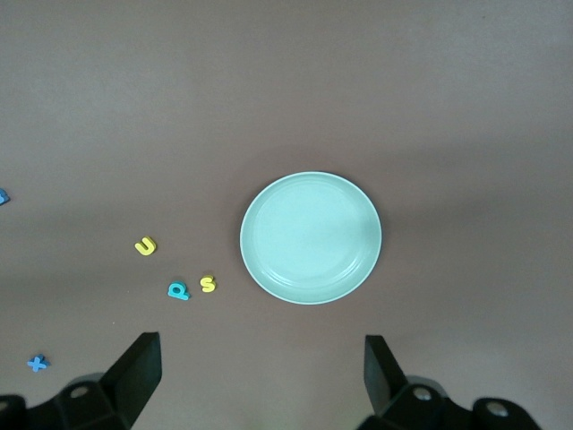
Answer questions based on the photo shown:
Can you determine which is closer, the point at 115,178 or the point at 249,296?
the point at 115,178

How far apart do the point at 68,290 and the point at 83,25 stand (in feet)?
1.23

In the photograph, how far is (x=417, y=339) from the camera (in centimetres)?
56.2

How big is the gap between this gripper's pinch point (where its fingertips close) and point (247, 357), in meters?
0.45

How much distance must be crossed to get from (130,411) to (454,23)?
0.51 metres

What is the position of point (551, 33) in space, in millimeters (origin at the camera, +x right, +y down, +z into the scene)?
(330, -229, 432)

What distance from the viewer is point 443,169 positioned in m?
0.48

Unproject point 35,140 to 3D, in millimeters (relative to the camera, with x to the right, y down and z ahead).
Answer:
(-341, -102, 461)

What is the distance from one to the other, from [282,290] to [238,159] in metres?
0.20

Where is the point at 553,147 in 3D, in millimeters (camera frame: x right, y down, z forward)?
(366, -95, 473)

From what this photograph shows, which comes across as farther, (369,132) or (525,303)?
(525,303)

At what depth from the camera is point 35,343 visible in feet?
1.82

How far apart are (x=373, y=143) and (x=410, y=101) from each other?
7.1 cm

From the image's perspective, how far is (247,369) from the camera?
0.58 m

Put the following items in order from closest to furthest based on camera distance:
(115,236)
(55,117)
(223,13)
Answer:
(223,13) < (55,117) < (115,236)

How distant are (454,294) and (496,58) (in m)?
0.34

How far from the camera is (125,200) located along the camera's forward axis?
0.49 metres

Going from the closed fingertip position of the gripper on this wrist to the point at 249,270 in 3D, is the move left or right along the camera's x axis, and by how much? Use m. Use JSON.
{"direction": "left", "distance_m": 0.045}

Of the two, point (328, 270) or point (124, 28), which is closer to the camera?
point (124, 28)

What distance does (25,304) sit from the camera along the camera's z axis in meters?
0.53

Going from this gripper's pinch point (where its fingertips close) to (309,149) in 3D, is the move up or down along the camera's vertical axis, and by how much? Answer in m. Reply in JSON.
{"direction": "up", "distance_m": 0.151}

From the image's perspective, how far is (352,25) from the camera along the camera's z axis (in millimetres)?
426

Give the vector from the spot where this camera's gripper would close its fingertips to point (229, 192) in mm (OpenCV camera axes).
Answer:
(-72, -94, 323)

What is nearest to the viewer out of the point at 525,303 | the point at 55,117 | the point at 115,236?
the point at 55,117

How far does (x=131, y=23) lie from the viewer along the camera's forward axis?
1.386ft

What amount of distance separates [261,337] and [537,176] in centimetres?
47.4

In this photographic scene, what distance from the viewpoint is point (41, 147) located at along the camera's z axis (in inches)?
18.28
